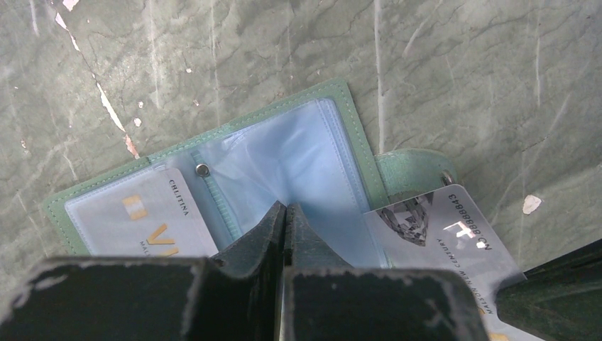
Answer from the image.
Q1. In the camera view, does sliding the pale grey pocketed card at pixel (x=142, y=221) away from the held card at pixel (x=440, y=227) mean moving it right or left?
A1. Left.

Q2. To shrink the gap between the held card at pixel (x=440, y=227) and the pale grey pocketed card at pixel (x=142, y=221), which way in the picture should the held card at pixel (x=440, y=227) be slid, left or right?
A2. Left.

